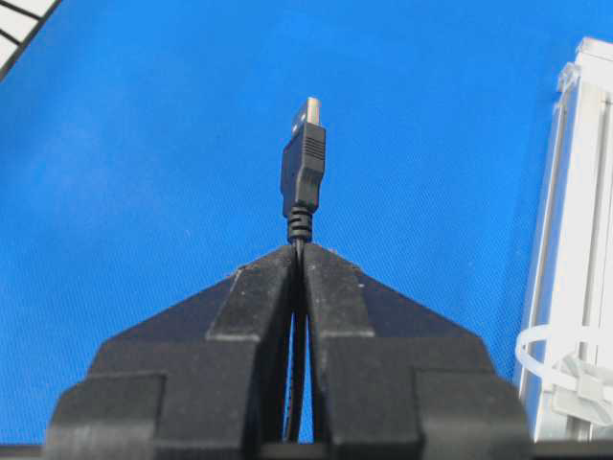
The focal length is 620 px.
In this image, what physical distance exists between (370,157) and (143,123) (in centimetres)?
10.6

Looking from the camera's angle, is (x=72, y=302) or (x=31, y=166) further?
(x=31, y=166)

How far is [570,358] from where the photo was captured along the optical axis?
0.706 feet

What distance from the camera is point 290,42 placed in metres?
0.316

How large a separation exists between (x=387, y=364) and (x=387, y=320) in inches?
0.64

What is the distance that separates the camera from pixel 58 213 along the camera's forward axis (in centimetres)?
26.4

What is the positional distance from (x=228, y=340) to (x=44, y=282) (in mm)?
180

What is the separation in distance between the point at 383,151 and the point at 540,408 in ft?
0.435

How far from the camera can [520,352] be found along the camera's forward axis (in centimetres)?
19.4

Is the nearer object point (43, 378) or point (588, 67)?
point (43, 378)

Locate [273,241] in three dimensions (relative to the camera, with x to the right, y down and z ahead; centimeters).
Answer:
(-1.2, 0.1, 26.4)

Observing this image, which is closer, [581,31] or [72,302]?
[72,302]

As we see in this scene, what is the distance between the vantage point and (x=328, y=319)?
10.4 centimetres

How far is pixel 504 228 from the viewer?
275mm

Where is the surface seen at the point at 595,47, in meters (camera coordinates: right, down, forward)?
(0.135, -0.088, 0.286)

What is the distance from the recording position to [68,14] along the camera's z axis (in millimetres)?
318

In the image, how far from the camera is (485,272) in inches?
10.40

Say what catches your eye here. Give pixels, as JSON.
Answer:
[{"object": "plug", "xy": [304, 163]}]
